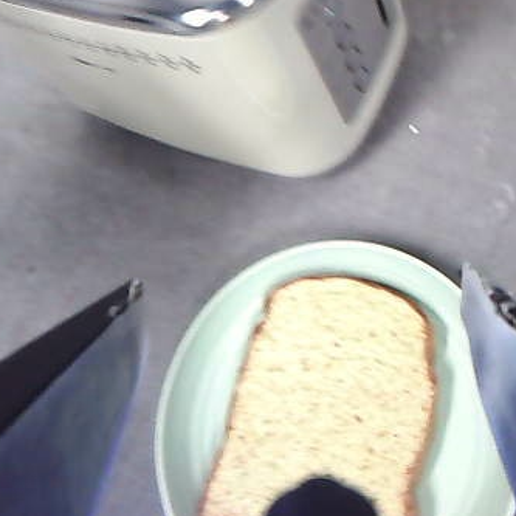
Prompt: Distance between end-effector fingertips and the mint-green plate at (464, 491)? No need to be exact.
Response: Approximately 28 cm.

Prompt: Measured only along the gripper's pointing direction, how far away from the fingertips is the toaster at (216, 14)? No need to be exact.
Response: About 20 cm.

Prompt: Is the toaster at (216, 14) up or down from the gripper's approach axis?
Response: Up.

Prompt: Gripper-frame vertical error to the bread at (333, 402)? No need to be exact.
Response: Down by 19 cm.

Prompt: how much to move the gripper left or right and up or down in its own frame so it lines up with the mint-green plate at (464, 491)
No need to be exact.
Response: Right by 8 cm / down by 22 cm.

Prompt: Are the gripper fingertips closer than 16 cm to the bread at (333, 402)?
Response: No

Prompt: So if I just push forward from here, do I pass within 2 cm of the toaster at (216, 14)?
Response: No

